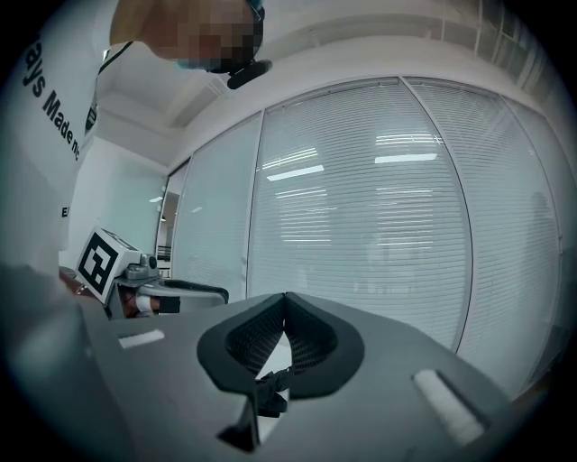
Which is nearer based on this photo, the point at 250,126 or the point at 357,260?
the point at 357,260

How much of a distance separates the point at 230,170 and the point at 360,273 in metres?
1.172

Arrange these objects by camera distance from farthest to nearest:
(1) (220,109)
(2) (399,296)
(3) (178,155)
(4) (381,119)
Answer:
(3) (178,155)
(1) (220,109)
(4) (381,119)
(2) (399,296)

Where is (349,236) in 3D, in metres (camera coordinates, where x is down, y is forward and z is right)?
(0.034, 0.557, 0.262)

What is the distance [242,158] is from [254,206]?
19.51 inches

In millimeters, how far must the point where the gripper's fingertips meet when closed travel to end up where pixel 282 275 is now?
587

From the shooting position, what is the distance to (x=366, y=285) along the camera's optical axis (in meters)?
0.491

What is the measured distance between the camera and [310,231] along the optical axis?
641 mm

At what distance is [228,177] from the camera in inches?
40.94

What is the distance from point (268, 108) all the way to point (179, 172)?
2031 millimetres

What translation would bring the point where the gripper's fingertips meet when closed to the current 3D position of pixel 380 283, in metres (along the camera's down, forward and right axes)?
(0.168, 0.361, 0.376)

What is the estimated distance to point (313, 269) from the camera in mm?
602

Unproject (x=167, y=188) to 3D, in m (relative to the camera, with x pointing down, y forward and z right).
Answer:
(-0.809, 2.115, -2.404)

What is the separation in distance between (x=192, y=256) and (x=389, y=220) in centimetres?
150.0

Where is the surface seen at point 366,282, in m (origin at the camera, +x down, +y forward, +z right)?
(0.221, 0.493, 0.319)

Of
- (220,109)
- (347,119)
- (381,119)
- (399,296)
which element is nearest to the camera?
(399,296)

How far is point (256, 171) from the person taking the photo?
2.904 feet

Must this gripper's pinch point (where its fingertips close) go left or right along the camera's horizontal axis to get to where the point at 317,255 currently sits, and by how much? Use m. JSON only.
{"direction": "right", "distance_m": 0.140}

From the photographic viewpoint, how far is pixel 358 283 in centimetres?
50.6

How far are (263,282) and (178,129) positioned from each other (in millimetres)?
3936

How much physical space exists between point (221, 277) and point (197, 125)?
278.3 centimetres

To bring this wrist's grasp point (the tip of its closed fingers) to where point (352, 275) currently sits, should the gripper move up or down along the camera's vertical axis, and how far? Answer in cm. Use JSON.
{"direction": "down", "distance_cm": 14.2}

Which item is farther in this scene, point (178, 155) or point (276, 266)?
point (178, 155)

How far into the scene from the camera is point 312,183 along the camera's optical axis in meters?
0.682

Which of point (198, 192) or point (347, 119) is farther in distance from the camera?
point (198, 192)

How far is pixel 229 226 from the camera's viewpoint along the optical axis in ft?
3.024

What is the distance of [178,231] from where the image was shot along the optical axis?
4.479 feet
